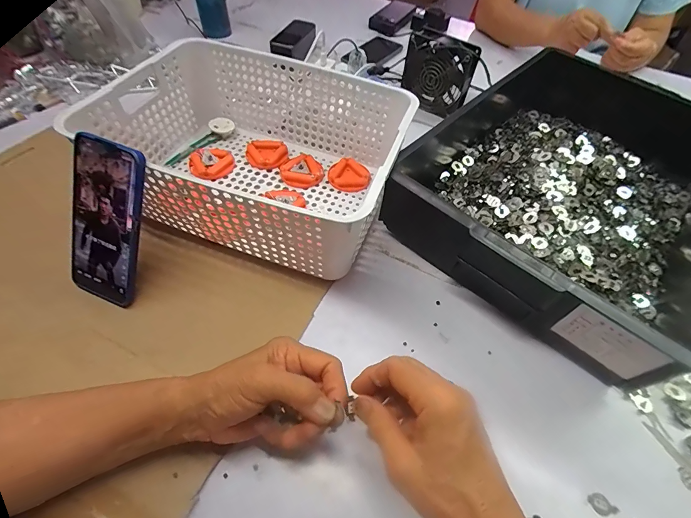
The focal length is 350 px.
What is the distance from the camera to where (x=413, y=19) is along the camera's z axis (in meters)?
0.908

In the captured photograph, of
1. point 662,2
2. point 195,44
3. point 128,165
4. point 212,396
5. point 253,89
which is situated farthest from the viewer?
point 662,2

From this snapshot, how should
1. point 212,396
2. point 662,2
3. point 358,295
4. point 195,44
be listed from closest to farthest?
point 212,396 < point 358,295 < point 195,44 < point 662,2

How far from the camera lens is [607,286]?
394mm

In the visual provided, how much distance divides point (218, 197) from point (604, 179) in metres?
0.516

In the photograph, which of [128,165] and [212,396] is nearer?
[212,396]

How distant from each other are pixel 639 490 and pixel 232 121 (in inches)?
25.88

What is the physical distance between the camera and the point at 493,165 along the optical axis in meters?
0.532

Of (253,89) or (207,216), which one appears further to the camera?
(253,89)

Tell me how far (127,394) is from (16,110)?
54.9 centimetres

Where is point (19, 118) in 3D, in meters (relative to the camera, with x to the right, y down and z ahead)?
(-0.506, -0.219, 0.547)

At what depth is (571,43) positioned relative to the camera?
27.86 inches

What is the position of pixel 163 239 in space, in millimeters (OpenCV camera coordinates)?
(-227, -25, 441)

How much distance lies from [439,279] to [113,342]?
370 mm

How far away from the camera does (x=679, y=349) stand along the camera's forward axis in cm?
29.4

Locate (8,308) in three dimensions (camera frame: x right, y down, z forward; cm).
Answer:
(-35.2, 5.1, 36.8)

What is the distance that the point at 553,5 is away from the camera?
0.884 metres

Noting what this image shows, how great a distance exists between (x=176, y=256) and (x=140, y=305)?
0.238 ft

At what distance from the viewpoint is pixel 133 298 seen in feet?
1.238

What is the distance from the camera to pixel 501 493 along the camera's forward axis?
0.674ft

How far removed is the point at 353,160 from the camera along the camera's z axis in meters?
0.549

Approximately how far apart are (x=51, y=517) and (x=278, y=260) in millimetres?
287

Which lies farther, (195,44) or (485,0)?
(485,0)
